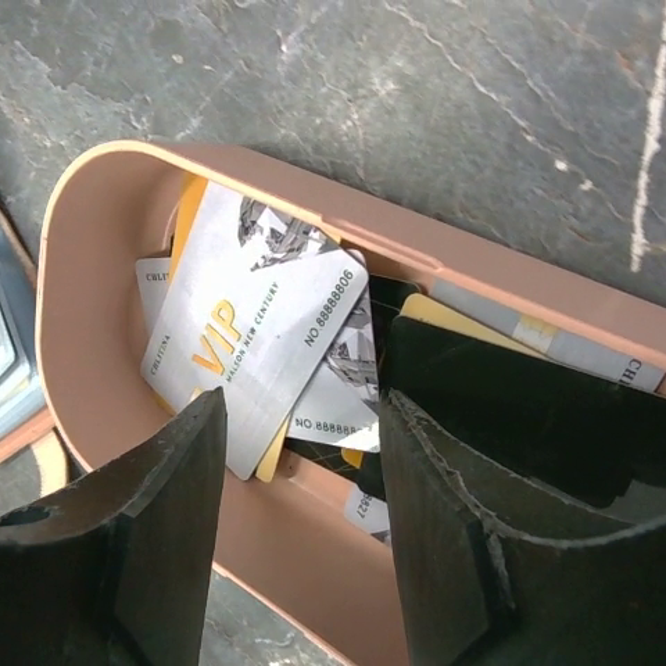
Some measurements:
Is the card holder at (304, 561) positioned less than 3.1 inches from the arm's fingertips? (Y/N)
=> Y
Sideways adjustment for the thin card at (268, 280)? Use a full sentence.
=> For the fingers to line up with the thin card at (268, 280), the hand should shift 0.4 inches to the left.
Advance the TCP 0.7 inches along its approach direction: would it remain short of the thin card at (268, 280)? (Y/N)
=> Y
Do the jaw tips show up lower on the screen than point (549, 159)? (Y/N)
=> Y.
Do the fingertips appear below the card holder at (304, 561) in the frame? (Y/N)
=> N.
